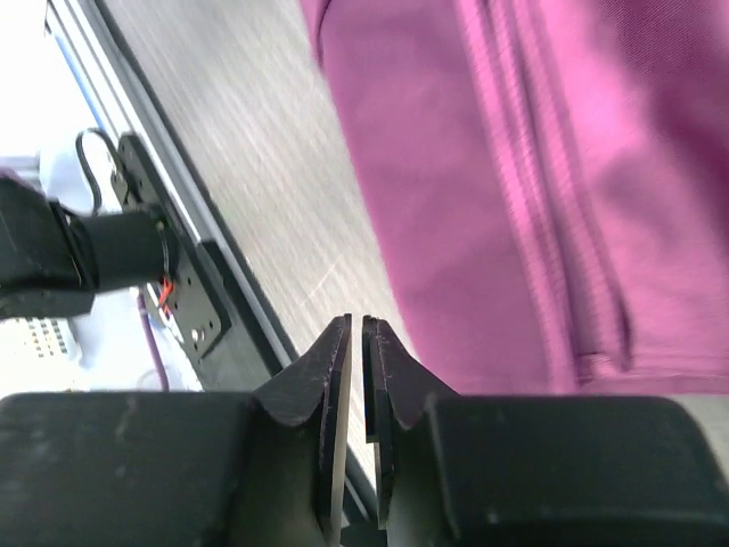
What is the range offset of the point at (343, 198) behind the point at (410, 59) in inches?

1.8 inches

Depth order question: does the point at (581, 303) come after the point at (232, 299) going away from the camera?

No

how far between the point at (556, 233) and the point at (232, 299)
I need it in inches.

9.4 inches

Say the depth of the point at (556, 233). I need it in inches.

6.5 inches

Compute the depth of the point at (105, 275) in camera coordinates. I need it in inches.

12.5 inches

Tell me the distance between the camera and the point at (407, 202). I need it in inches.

7.9 inches

